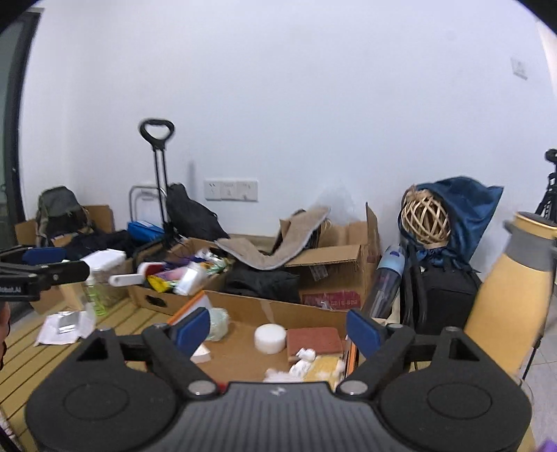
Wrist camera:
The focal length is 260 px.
Input: Estimate, in the real 3D scene, the distance from the spot at (418, 204) to the spot at (321, 274). I need it in centimeters.
Output: 40.7 centimetres
Input: Let me know the depth of the spot at (321, 274). I need it in centimeters.
Output: 65.3 centimetres
Input: How much distance separates the camera from the spot at (386, 122) in centimeters?
Output: 79.1 centimetres
Input: What is the depth value of the spot at (183, 119) in centimeters?
Output: 100.9 centimetres
Input: Given 200 centimetres, is the spot at (204, 193) nearer the camera than that? Write 1 for yes and 0 for no.
Output: 1
Input: Roughly how far is the spot at (356, 47) from the spot at (386, 122) in the actual scene in centimeters?
Output: 32.2 centimetres
Input: Estimate the camera's range to the spot at (418, 204). I need it in centimeters.
Output: 73.6 centimetres
